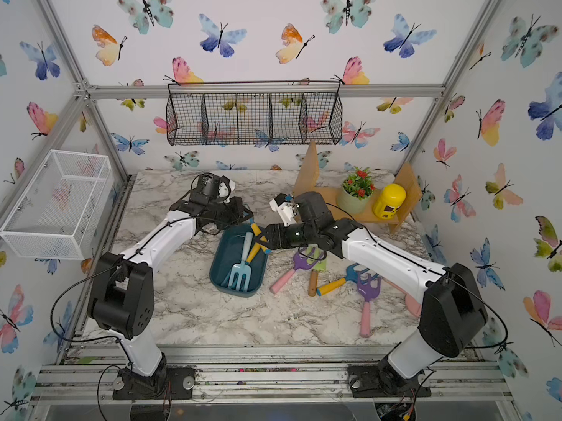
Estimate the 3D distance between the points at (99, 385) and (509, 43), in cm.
136.0
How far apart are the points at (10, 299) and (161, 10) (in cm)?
84.2
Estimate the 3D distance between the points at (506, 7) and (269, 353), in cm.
112.8
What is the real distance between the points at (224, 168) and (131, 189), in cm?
39.6
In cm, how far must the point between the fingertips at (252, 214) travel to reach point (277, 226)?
15.8
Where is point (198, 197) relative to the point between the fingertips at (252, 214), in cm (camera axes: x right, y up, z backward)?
-13.5, 4.8, 16.6
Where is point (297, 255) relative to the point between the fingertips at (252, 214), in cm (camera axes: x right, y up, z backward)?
15.5, -14.4, -10.3
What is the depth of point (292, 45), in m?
0.874
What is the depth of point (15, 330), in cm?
70.2
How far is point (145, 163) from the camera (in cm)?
122.6
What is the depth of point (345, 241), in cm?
59.2
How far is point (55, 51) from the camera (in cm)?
83.5
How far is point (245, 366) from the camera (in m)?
0.784
